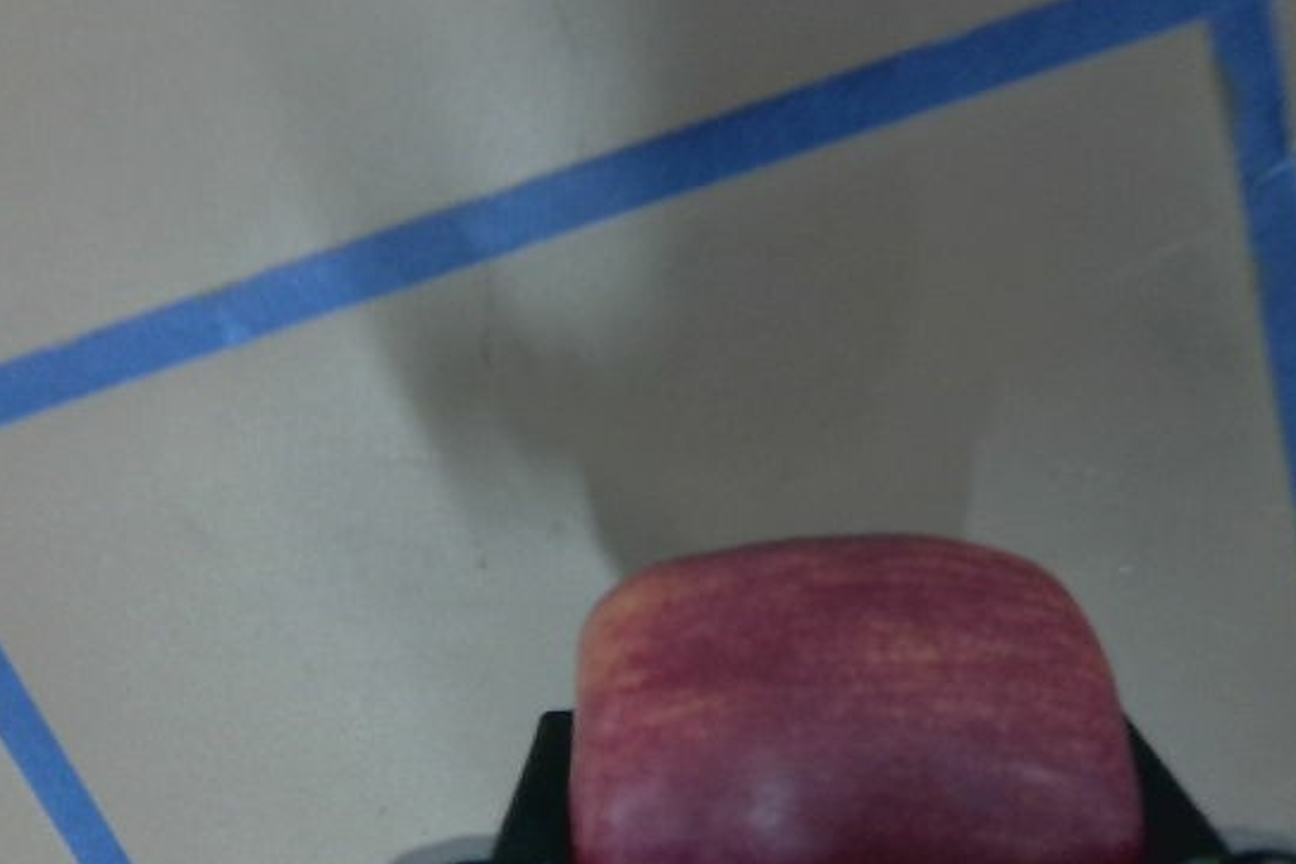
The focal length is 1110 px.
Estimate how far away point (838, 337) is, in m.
0.17
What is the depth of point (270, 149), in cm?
16.4
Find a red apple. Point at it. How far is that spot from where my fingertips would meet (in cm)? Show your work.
Where the fingertips would meet: pixel (829, 759), depth: about 16.0 cm
Red apple: pixel (841, 733), depth: about 12.5 cm
Forward = object depth - fingertip depth = 12.5 - 16.0 = -3.5 cm
Right of the fingertips: about -0.1 cm
Down from the fingertips: about -1.5 cm
Distance = sqrt(forward^2 + right^2 + down^2) = sqrt((-3.5)^2 + (-0.1)^2 + (-1.5)^2) = 3.8 cm
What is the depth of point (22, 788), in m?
0.19
